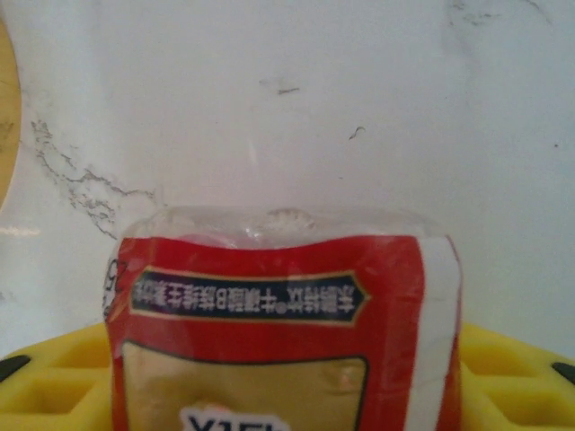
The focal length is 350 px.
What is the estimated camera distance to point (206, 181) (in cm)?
11.0

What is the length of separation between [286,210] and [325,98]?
3.5 centimetres

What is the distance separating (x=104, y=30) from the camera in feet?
0.40

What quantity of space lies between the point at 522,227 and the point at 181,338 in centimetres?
8.9

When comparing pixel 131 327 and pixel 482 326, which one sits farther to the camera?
pixel 482 326

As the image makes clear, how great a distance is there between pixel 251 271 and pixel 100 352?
4.5cm

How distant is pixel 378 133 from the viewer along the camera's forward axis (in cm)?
10.0

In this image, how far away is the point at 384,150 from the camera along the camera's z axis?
0.327ft

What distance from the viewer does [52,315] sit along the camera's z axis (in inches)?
4.65

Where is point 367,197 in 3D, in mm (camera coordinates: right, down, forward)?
(23, -5, 100)

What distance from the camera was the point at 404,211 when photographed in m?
0.10

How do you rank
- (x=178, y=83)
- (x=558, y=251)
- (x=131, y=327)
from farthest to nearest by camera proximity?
(x=178, y=83) > (x=558, y=251) > (x=131, y=327)

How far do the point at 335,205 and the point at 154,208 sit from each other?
0.06 metres

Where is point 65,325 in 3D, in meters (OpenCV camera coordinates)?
(-0.074, 0.037, 0.117)

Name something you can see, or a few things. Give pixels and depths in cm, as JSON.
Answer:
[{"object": "red-labelled bottle", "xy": [282, 297], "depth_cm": 4.9}]

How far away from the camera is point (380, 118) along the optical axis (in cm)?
10.0

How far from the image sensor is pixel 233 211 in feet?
0.35

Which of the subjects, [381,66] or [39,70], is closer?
[381,66]
